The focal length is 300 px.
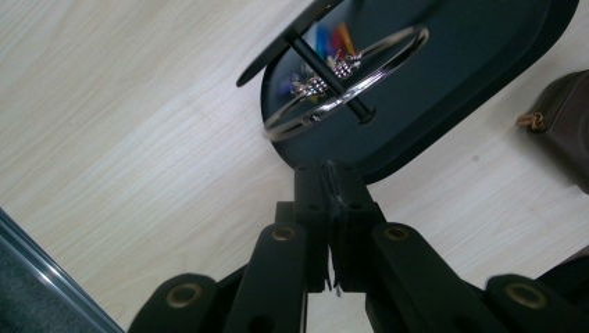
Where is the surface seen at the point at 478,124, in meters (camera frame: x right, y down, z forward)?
(0.178, -0.041, 0.290)

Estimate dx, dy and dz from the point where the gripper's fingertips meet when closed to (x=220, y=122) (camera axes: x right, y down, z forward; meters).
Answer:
(-0.081, -0.050, 0.175)

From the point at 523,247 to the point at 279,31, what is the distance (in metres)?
0.330

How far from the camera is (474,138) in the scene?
29.2 centimetres

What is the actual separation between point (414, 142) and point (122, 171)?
0.287m

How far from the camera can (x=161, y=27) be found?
0.893 feet

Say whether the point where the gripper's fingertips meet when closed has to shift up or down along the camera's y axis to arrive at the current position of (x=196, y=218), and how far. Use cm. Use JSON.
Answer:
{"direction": "down", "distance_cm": 4.5}

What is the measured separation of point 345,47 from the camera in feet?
0.903

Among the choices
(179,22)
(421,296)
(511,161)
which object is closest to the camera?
(421,296)

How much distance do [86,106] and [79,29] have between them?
68 mm

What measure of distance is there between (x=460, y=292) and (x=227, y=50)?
27.4cm

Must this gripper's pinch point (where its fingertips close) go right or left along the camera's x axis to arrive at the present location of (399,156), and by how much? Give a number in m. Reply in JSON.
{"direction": "right", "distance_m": 0.092}

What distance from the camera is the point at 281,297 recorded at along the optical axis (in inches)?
2.09

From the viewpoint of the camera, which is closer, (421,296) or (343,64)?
(421,296)

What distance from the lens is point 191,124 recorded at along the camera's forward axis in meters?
0.288

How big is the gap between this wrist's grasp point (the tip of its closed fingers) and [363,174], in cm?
19.3

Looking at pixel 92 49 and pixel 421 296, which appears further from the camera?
pixel 92 49

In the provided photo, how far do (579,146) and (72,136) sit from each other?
462 millimetres

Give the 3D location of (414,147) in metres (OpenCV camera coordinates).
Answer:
(0.116, -0.018, 0.291)

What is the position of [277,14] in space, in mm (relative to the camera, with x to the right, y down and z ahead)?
(-16, -138, 272)

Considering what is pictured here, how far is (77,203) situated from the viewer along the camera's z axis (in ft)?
0.986

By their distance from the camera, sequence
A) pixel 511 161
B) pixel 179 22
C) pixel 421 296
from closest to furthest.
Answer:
1. pixel 421 296
2. pixel 179 22
3. pixel 511 161

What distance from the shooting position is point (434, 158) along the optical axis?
0.296m

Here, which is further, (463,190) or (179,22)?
(463,190)

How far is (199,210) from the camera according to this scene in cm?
30.3

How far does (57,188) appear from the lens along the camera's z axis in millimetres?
298

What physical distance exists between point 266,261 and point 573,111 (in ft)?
1.030
